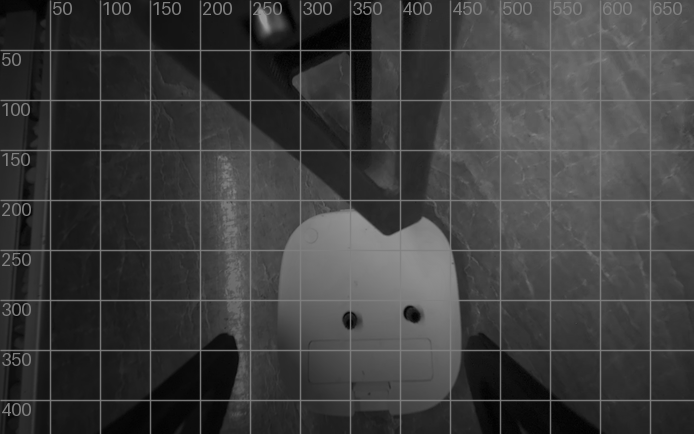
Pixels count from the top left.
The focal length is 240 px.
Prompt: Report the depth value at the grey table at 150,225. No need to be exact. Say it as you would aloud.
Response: sixteen centimetres

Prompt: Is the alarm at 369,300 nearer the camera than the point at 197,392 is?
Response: no

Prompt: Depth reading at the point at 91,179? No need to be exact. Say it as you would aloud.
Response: seventeen centimetres

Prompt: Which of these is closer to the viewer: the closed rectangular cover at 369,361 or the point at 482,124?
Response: the closed rectangular cover at 369,361

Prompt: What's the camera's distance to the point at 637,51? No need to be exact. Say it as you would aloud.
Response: nineteen centimetres

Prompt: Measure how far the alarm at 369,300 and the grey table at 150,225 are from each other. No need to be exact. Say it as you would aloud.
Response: fifteen centimetres

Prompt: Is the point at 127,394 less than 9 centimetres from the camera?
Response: no

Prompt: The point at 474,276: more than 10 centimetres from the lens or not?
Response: yes

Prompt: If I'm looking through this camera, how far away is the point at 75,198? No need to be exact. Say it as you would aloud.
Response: sixteen centimetres

